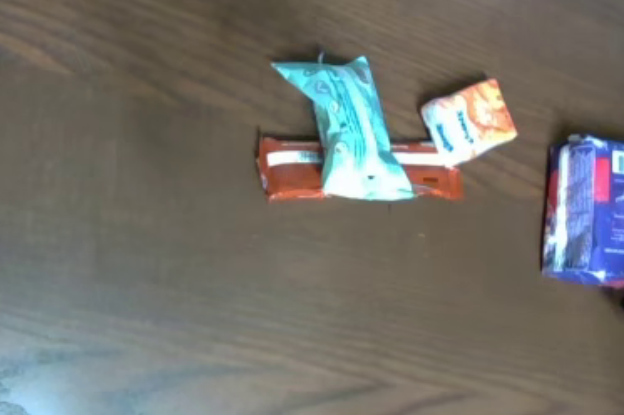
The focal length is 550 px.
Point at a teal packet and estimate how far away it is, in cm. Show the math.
Location: (365, 174)
Edge pixels: (320, 62), (368, 199)
Span in pixels = sqrt((368 - 320)**2 + (199 - 62)**2) = 145 px
Physical span ~ 10.5 cm
Depth = focal length * physical span / span in pixels = 550 * 10.5 / 145 = 39.8 cm
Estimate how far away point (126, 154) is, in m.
0.384
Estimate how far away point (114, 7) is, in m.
0.380
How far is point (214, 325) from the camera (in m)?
0.406
